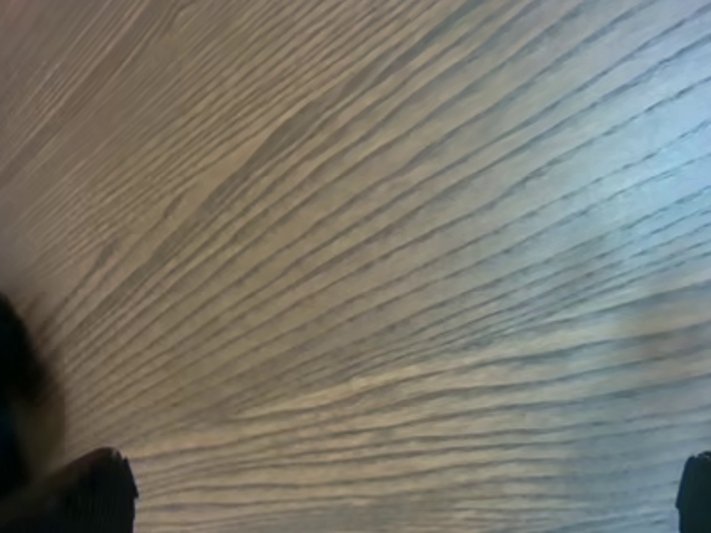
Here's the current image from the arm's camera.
Question: Could you estimate how far the surface at column 218, row 137 is from the camera? Tell me briefly.
Answer: About 29.6 cm from the camera.

Question: Which of the two, the surface at column 308, row 243 or the surface at column 135, row 406, is further from the camera? Answer in a sentence.
Answer: The surface at column 135, row 406 is further away.

Question: Compute the depth of the surface at column 533, row 157 in camera coordinates. Tell me briefly.
Answer: 20.0 cm, roughly.

Question: Answer this for the image: the surface at column 467, row 395 closer to the camera than the surface at column 706, row 389?
Answer: Nope.

Question: How distant is the surface at column 218, row 137 from the surface at column 533, row 157? Tell me briefly.
Answer: Estimated: 16.3 cm.

